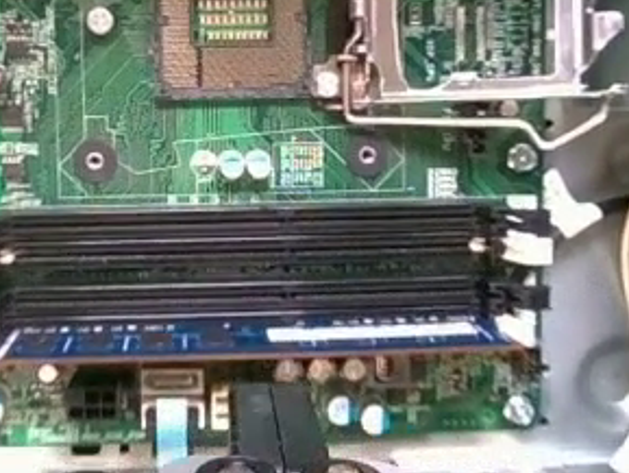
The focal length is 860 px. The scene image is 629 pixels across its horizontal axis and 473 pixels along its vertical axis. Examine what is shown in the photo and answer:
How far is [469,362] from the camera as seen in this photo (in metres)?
0.255

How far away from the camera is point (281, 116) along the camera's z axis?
23.6 centimetres

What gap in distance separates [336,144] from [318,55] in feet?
0.082

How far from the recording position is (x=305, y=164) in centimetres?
23.9

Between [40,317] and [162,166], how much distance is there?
5.3 centimetres

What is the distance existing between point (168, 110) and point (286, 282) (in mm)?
57

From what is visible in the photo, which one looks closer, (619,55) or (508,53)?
(619,55)

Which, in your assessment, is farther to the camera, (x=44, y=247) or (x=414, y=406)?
(x=414, y=406)

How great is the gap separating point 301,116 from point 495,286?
69 mm

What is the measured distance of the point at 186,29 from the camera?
0.227 meters

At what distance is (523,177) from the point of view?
0.815ft

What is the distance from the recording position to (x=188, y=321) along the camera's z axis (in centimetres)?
23.4

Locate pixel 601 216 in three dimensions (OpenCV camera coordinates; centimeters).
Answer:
(8.0, -0.6, 25.2)

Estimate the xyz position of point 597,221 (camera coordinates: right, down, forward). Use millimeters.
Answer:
(82, -5, 263)

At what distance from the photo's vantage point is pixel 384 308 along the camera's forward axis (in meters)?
0.243

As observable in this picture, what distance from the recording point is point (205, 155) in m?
0.234

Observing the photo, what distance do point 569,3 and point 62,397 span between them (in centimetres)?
16.9

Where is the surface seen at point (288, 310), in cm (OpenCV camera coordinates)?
(-0.8, 2.0, 23.8)

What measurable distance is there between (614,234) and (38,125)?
0.554 feet

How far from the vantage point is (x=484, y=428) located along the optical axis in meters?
0.259

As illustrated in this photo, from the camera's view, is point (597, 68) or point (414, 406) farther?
point (414, 406)
